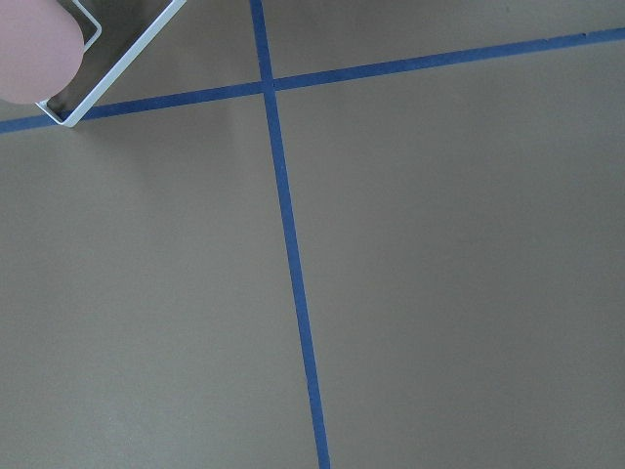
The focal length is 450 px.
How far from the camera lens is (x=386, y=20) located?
1.230ft

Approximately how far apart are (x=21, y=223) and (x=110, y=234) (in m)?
0.077

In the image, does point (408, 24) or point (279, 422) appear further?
point (279, 422)

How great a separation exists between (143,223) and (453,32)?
30.5 centimetres

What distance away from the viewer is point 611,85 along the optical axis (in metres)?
0.377

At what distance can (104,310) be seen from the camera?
39.4 centimetres

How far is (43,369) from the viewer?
398 millimetres

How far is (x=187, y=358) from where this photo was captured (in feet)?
1.300

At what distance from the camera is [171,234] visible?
0.389m

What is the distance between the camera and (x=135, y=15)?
1.225 ft

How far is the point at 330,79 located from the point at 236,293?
19.7 centimetres

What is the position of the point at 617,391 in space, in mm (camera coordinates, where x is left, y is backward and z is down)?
(-267, -396, 135)

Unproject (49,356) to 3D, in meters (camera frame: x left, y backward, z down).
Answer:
(0.231, -0.397, 0.104)

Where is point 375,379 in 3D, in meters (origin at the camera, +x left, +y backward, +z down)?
(-0.055, -0.397, 0.124)

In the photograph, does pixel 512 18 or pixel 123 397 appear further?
pixel 123 397

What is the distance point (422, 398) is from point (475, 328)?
0.076m

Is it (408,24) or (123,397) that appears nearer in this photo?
(408,24)

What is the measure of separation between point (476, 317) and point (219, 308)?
222mm

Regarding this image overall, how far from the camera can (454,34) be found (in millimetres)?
375

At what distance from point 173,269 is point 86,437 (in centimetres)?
17.1

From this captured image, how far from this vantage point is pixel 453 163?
0.383 meters
